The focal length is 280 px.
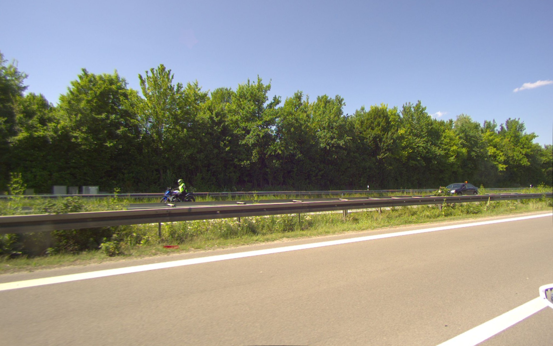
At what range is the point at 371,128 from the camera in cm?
4187

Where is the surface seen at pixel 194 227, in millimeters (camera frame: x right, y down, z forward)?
(-2143, 1269, 7196)

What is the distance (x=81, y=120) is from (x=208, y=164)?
11.9 metres

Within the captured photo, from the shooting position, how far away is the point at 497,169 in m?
61.2

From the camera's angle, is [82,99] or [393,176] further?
[393,176]

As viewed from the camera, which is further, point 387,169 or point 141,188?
point 387,169

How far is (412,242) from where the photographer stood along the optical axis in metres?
6.58

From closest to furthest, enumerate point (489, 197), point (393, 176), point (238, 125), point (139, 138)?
1. point (489, 197)
2. point (139, 138)
3. point (238, 125)
4. point (393, 176)

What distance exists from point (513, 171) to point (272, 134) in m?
63.9

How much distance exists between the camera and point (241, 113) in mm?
31147

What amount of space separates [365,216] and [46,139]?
2514 centimetres

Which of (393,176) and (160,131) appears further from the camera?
(393,176)

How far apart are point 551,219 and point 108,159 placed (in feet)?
99.7

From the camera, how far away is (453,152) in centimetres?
4806

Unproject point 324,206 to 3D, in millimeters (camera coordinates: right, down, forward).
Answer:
(1447, 953, 8942)

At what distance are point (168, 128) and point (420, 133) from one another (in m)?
38.8

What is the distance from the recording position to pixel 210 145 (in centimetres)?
2883

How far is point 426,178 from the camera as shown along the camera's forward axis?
49681 mm

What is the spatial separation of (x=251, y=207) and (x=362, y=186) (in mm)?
35191

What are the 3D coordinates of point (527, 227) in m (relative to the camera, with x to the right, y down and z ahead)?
(7.68, 1.56, 8.76)

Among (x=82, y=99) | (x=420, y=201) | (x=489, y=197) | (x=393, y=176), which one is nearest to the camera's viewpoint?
(x=420, y=201)

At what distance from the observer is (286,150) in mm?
30680

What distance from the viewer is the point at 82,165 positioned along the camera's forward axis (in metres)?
24.0
